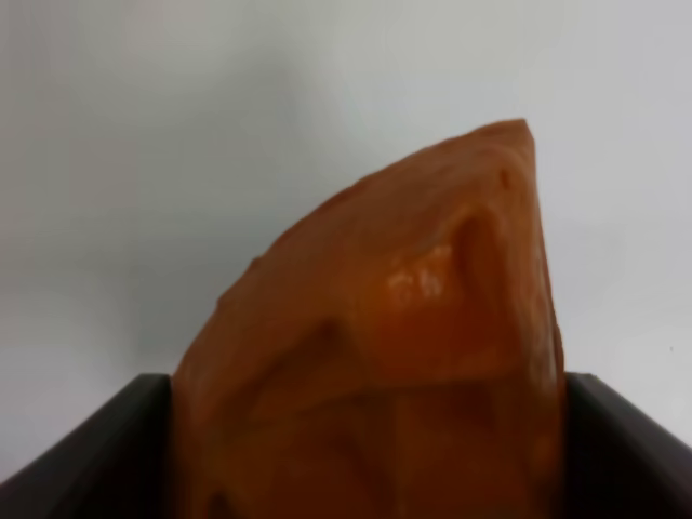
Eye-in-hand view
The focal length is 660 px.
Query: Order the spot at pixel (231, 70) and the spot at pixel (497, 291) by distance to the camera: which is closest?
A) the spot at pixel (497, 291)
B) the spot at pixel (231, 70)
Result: A)
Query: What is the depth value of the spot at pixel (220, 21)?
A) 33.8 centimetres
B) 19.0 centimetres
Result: B)
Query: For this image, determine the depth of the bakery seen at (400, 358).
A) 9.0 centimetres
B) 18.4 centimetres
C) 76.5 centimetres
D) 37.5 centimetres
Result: A)
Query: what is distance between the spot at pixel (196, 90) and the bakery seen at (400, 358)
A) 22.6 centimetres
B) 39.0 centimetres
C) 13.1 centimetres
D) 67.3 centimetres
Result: C)
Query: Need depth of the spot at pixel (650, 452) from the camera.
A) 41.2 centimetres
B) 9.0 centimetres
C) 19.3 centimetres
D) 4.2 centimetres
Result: B)
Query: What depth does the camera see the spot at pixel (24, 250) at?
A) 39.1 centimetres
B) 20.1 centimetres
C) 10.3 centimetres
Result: B)
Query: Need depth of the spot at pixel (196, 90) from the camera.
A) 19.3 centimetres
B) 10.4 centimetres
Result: A)
